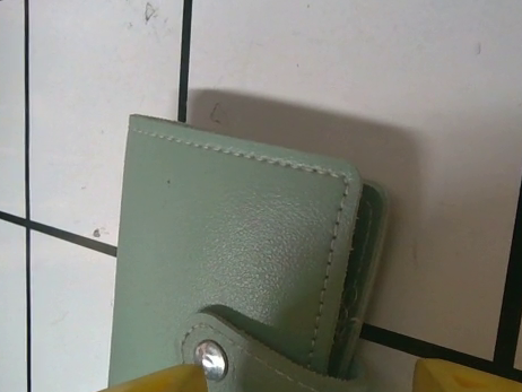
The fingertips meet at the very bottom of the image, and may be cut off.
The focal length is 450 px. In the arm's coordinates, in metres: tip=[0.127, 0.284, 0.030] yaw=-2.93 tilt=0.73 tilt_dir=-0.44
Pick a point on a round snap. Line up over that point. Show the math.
Round snap: pixel (209, 359)
Where the gripper would land: (308, 386)
Offset right in the picture ≈ -0.024 m
Offset up in the picture ≈ 0.002 m
Picture right, in the arm's axes = (cos(yaw), sin(yaw)) = (cos(-2.93), sin(-2.93)) = (-0.978, -0.210)
Picture up, in the arm's axes = (-sin(yaw), cos(yaw)) = (0.210, -0.978)
Move = offset right · picture right + offset up · picture up = -0.024 · (-0.978, -0.210) + 0.002 · (0.210, -0.978) = (0.024, 0.003) m
New position = tip + move = (0.127, 0.284) + (0.024, 0.003) = (0.151, 0.287) m
Length of the move = √(0.024² + 0.003²) = 0.024 m
Lined up to begin with (within 0.02 m)? 0.024 ≥ 0.02, so no
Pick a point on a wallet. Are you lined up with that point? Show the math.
Wallet: pixel (232, 240)
Where the gripper would land: (308, 386)
Offset right in the picture ≈ -0.020 m
Offset up in the picture ≈ 0.030 m
Picture right, in the arm's axes = (cos(yaw), sin(yaw)) = (cos(-2.93), sin(-2.93)) = (-0.978, -0.210)
Picture up, in the arm's axes = (-sin(yaw), cos(yaw)) = (0.210, -0.978)
Move = offset right · picture right + offset up · picture up = -0.020 · (-0.978, -0.210) + 0.030 · (0.210, -0.978) = (0.026, -0.025) m
New position = tip + move = (0.127, 0.284) + (0.026, -0.025) = (0.153, 0.259) m
Length of the move = √(0.026² + (-0.025)²) = 0.036 m
Lined up (within 0.02 m)? 0.036 ≥ 0.02, so no
